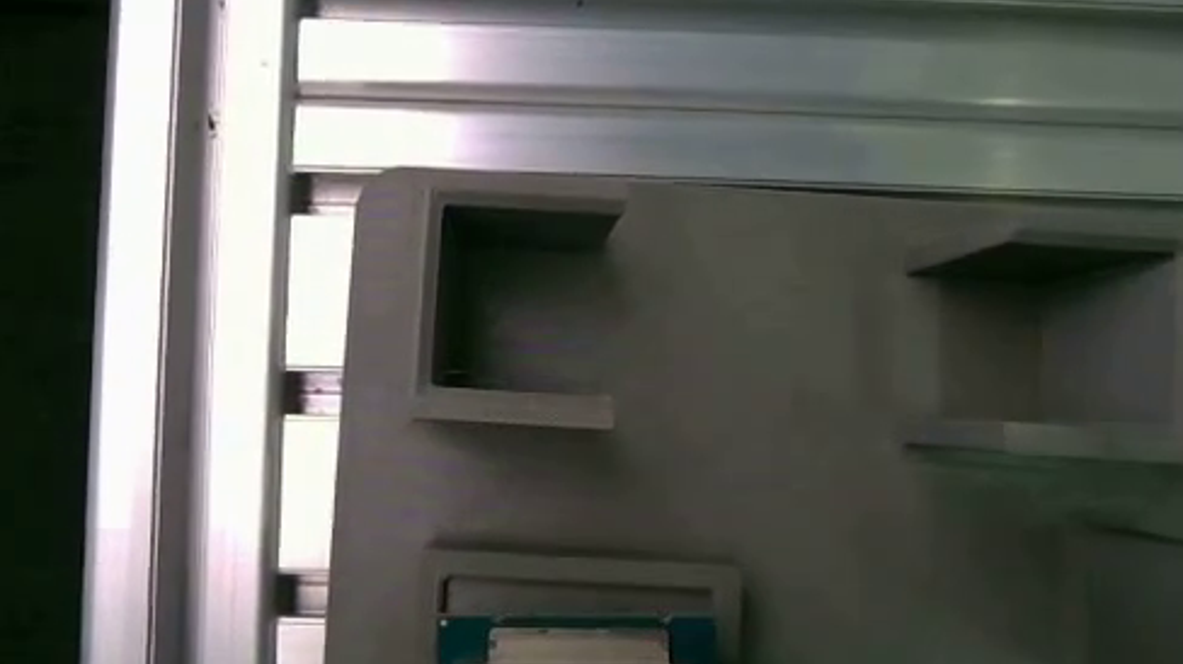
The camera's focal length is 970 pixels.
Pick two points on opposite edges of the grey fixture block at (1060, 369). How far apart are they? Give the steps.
Actual size ≈ 3.5 cm
Edge pixels: (1059, 455), (1063, 230)
Size in the image = √((1063 - 1059)² + (455 - 230)²) = 225 px
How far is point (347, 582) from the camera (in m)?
0.183
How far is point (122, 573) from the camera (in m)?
0.188
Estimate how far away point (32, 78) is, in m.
1.024
